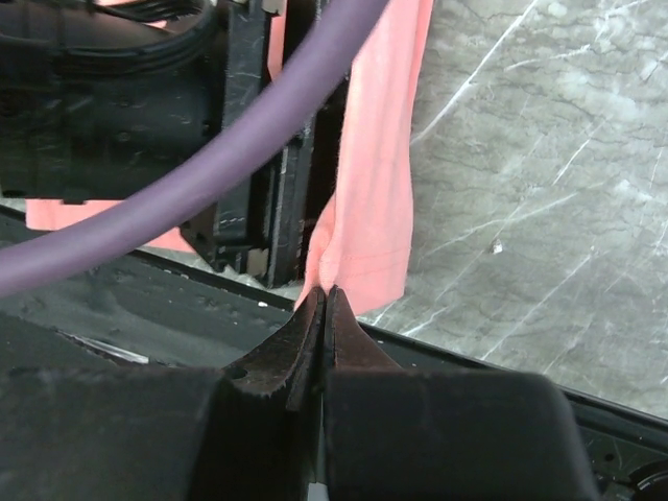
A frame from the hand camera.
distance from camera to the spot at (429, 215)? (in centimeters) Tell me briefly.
Estimated at 24.7 centimeters.
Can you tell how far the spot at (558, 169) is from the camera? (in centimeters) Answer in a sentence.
Its depth is about 23.8 centimeters.
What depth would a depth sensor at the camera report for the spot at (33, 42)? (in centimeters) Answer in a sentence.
I'd estimate 9.9 centimeters.
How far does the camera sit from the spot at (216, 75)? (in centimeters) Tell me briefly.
Depth: 11.8 centimeters.
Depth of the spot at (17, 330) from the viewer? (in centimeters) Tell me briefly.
Roughly 26.7 centimeters.
